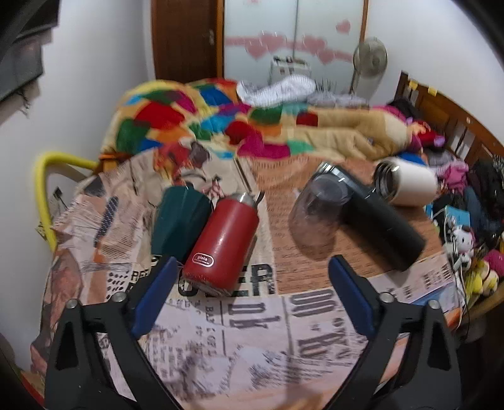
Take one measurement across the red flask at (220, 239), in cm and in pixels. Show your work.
Physical span ≈ 5.6 cm
Edge pixels: (202, 231), (247, 253)
Span in the image = √((247 - 202)² + (253 - 231)²) = 50 px
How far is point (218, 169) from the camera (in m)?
0.450
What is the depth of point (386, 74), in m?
1.226
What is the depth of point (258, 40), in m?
1.419
